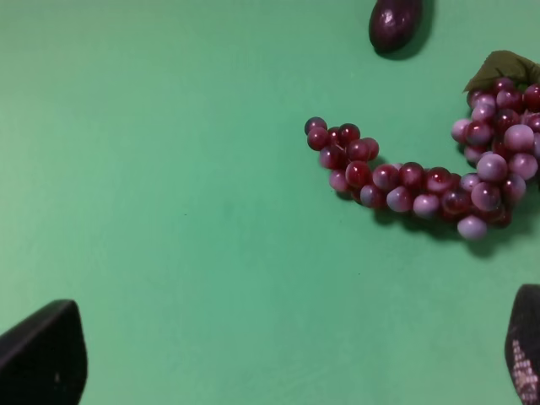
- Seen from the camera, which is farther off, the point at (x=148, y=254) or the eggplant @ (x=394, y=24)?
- the eggplant @ (x=394, y=24)
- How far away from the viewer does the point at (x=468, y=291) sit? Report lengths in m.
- approximately 0.316m
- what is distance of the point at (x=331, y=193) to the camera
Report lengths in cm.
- approximately 36.8cm
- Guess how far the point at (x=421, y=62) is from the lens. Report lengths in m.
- approximately 0.443m
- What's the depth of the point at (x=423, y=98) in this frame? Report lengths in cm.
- approximately 41.6cm
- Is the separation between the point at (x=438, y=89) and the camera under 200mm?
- nope
